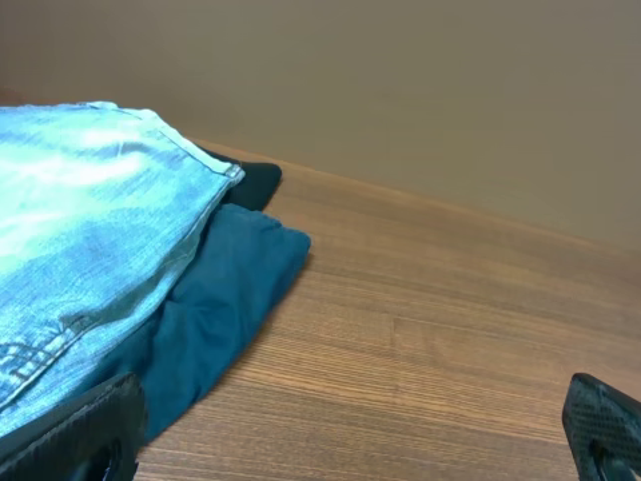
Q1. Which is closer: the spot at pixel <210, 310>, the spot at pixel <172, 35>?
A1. the spot at pixel <210, 310>

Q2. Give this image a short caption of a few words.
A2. Clothes piled on a wooden table

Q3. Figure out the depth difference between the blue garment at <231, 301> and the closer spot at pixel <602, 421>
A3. approx. 254 millimetres

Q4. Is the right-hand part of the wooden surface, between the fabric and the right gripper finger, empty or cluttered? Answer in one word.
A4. Empty

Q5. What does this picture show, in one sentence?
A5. A light blue denim item lies on top of darker fabric on a wooden surface, with black gripper fingers at the bottom corners.

